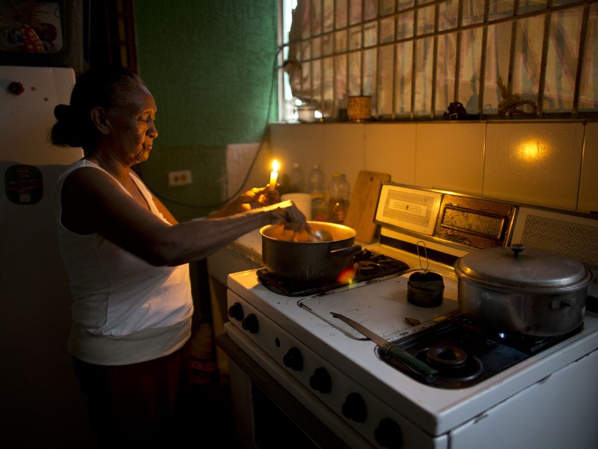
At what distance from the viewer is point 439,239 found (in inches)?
60.7

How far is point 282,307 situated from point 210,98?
164cm

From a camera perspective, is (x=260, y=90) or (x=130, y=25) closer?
(x=130, y=25)

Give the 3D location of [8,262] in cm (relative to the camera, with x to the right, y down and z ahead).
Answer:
(-102, 13, 164)

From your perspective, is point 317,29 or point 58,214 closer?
point 58,214

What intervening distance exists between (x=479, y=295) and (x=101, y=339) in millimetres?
991

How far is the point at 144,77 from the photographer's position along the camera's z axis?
7.65ft

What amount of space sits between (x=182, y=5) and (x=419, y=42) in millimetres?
1263

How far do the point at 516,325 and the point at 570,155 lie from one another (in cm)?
63

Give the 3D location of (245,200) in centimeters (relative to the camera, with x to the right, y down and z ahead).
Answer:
(-19, -9, 163)

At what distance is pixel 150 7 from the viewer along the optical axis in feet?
7.51

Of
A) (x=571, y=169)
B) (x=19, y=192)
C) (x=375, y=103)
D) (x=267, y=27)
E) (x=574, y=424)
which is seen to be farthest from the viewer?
(x=267, y=27)

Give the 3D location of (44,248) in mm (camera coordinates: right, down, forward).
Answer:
(-918, 88, 1677)

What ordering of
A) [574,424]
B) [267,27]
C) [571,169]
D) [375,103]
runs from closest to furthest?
[574,424], [571,169], [375,103], [267,27]

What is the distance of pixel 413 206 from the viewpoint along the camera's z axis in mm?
1668

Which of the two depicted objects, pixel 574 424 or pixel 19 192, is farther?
pixel 19 192

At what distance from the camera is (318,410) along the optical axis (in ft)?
3.52

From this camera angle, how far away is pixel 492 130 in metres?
1.52

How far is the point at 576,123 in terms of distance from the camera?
51.0 inches

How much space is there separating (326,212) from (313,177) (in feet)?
0.79

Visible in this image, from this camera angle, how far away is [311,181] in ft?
7.96

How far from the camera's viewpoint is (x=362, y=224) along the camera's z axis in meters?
1.96

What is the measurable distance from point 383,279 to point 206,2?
1.84m
